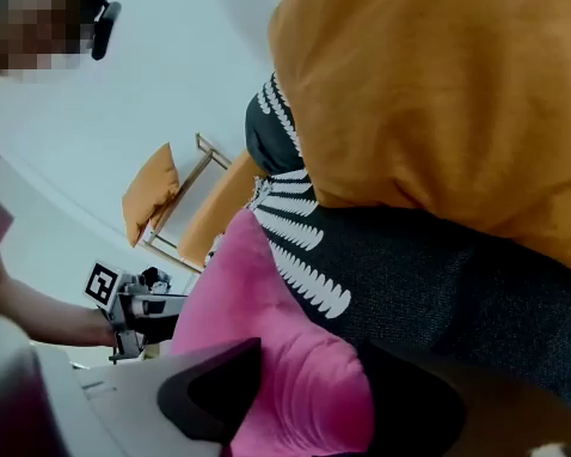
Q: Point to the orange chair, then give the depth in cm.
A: (158, 195), 88.8 centimeters
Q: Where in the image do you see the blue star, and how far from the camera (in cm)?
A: No blue star visible.
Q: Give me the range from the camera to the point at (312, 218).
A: 37.0 centimeters.
